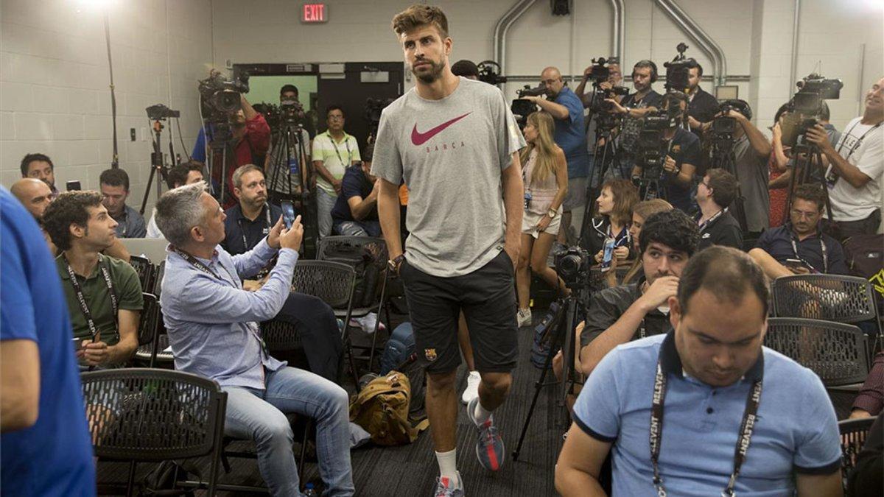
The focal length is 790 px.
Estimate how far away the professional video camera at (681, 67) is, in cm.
532.4
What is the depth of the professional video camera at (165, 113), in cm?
577.0
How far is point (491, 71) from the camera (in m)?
5.340
